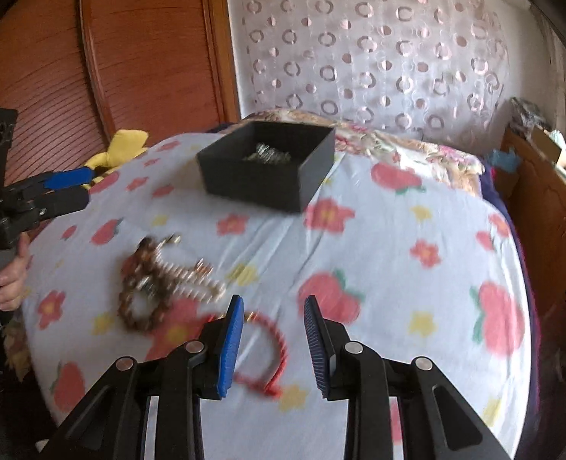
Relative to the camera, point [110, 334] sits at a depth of 143 mm.
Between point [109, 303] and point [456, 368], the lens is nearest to point [456, 368].
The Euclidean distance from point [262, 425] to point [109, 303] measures 169 mm.
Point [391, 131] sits 1749 mm from the camera.
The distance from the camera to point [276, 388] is 121 mm.
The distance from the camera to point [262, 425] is 103 mm.
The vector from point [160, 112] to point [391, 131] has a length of 1742 mm.
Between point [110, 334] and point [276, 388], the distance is 143 mm.
